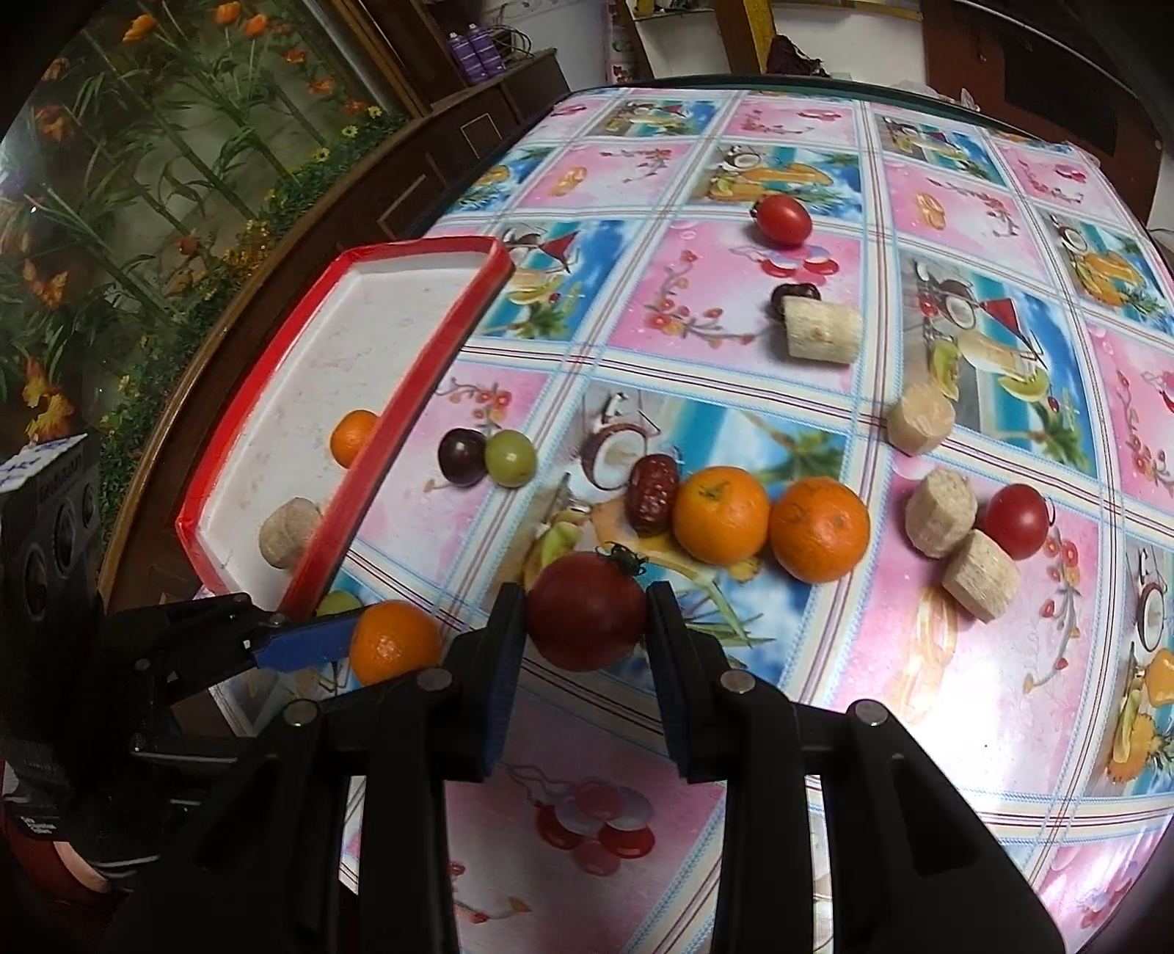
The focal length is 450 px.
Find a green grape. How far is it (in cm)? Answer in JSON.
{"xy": [509, 456], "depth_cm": 19.5}
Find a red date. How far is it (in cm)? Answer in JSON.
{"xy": [652, 492], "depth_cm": 16.6}
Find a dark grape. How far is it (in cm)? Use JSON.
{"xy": [461, 456], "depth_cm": 20.3}
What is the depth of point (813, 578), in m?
0.136
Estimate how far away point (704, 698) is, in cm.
7.3
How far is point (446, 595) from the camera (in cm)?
19.9
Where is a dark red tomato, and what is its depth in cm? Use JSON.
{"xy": [585, 613], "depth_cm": 10.4}
